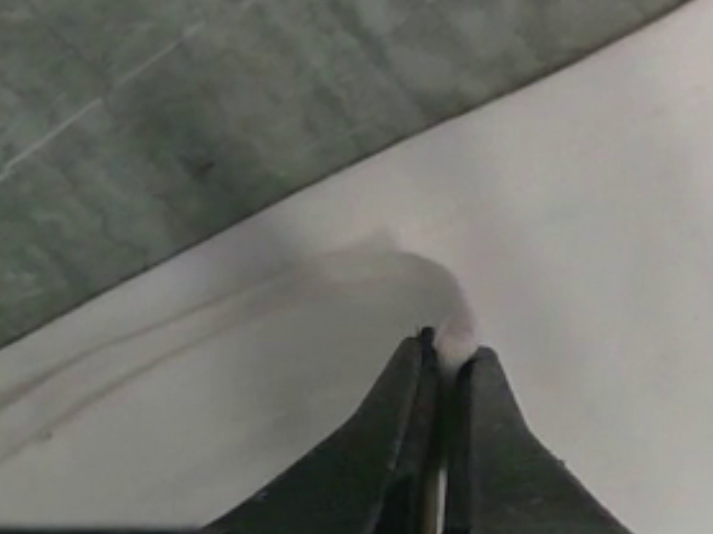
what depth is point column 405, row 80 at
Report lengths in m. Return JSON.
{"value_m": 0.174}

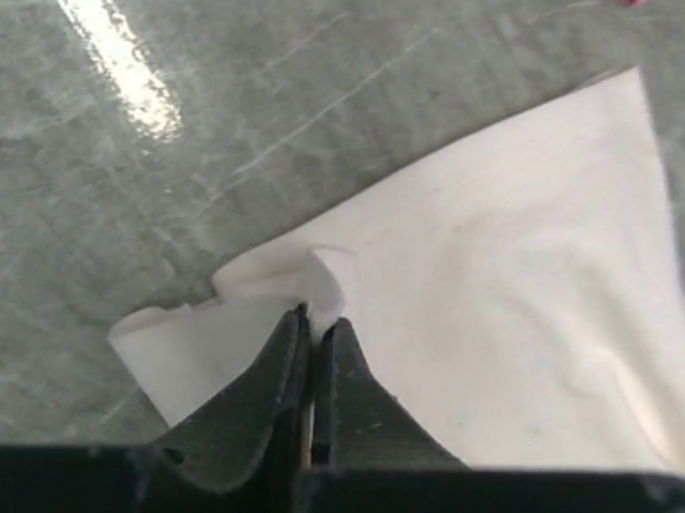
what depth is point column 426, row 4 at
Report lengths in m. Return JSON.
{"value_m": 0.244}

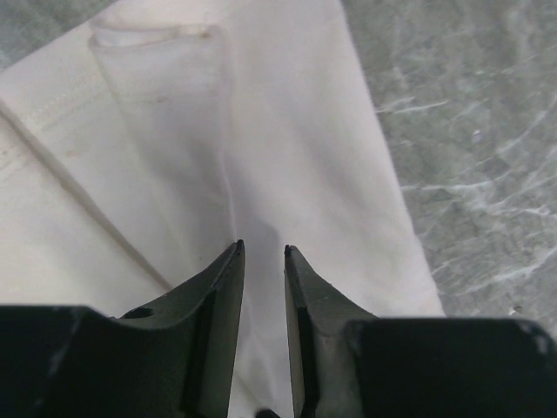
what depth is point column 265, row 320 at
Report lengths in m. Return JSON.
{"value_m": 0.193}

